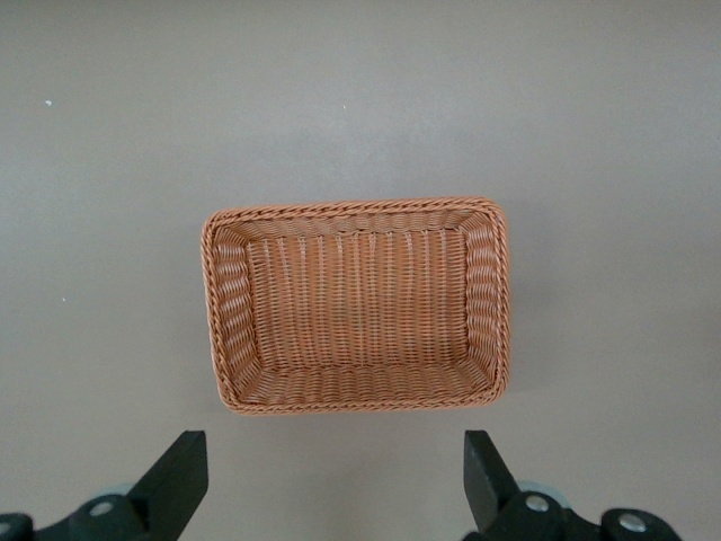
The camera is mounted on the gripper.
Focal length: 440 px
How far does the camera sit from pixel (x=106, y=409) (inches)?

Looking through the camera, pixel (x=106, y=409) is about 22.7 inches away.

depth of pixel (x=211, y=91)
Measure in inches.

Relative to the camera, pixel (x=211, y=91) sits at a depth of 20.5 inches.

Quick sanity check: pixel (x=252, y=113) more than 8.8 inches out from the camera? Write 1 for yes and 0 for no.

1

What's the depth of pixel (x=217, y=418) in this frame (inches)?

The camera depth at pixel (x=217, y=418) is 22.6 inches.

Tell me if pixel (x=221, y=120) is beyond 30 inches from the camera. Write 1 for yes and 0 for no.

0

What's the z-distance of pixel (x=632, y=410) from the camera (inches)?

The camera sees pixel (x=632, y=410) at a depth of 22.5 inches.

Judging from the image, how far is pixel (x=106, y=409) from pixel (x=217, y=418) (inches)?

distance from pixel (x=106, y=409) to pixel (x=217, y=418) is roughly 5.9 inches

